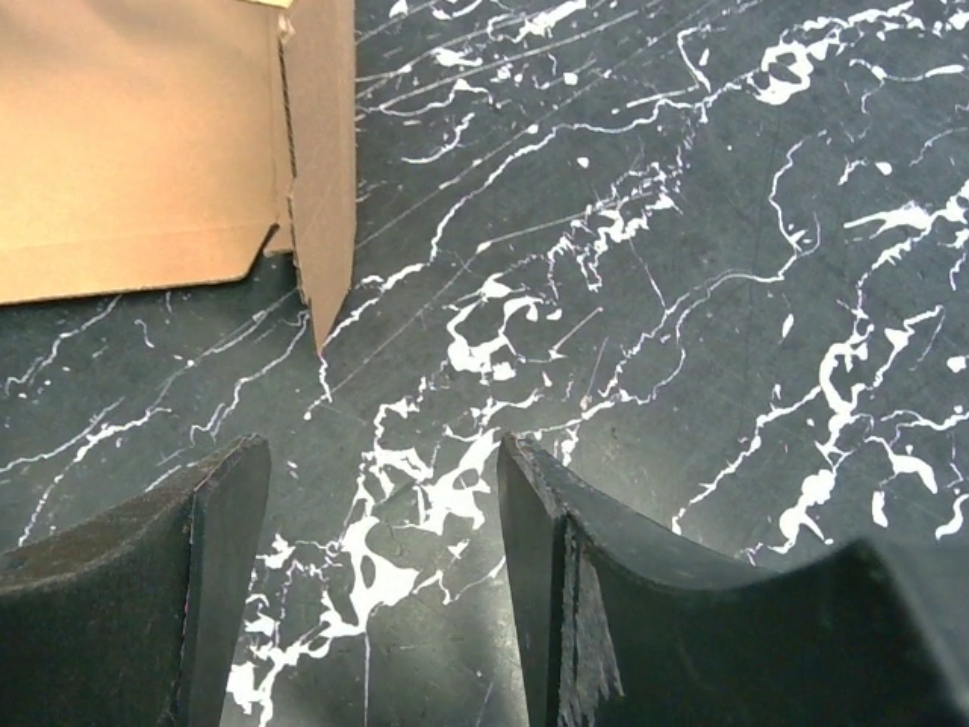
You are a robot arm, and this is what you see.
the cardboard seen at (124, 155) side relative to gripper (left/right)	left
forward reach from the fingertips to the cardboard seen at (124, 155)	6.5 inches
